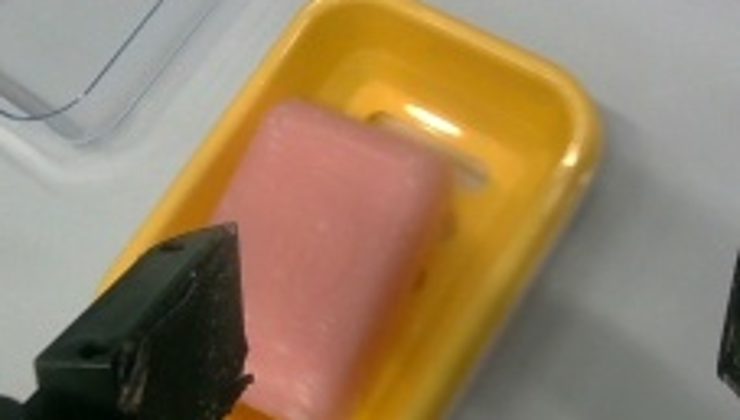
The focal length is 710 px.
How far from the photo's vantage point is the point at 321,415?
164 millimetres

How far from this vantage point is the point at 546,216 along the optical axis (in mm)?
170

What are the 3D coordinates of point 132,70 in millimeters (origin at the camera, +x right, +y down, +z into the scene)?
(-83, -49, 255)

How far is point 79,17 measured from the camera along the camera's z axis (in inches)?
10.56

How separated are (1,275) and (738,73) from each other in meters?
0.24

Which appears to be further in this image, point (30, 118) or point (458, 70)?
point (30, 118)

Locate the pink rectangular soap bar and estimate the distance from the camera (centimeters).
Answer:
(327, 258), 17.2 centimeters

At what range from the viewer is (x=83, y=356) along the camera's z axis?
0.07 m

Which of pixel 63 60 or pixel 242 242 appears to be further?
pixel 63 60

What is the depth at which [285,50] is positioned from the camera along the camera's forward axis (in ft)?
0.66

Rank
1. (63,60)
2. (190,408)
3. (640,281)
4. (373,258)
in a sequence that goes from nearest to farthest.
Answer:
(190,408), (373,258), (640,281), (63,60)

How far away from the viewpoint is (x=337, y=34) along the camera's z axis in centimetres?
20.9

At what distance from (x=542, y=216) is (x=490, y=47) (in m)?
0.05

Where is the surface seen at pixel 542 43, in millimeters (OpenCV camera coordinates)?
(56, -53, 226)

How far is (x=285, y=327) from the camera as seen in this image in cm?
16.9

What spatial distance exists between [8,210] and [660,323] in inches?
8.41

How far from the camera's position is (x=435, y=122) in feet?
0.70
